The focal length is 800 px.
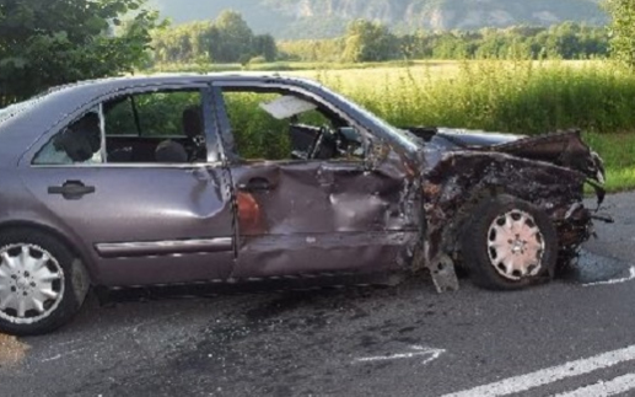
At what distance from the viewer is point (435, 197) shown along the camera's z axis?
532 cm

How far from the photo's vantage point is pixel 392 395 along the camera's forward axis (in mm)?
3801

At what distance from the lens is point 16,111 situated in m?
5.12

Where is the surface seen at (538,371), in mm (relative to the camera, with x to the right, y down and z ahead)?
(1114, 872, 3999)

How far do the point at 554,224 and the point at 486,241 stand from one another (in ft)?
1.91

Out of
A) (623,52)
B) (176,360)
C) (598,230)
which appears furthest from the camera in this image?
(623,52)

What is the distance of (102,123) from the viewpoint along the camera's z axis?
5.12 m

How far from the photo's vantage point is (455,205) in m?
5.38

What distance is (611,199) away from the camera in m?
8.80

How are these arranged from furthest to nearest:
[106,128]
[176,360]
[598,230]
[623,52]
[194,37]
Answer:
[623,52], [194,37], [598,230], [106,128], [176,360]

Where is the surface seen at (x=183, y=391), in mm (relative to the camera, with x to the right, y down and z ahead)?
(-658, 948, 3962)

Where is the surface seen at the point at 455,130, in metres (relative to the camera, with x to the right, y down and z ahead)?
(1.11, -0.54, 6.43)

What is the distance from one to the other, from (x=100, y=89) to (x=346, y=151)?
1.65 meters

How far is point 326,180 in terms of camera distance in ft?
17.0

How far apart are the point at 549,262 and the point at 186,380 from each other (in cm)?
269

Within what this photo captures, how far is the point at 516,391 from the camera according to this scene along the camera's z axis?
3772 mm

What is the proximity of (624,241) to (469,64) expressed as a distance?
9.45 metres

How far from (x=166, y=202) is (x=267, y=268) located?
2.45 ft

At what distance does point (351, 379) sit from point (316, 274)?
4.03 feet

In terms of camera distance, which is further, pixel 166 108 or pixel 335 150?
pixel 166 108

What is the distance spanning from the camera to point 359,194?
5201mm

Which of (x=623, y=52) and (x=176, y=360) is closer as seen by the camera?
(x=176, y=360)

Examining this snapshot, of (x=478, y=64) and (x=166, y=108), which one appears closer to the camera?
(x=166, y=108)
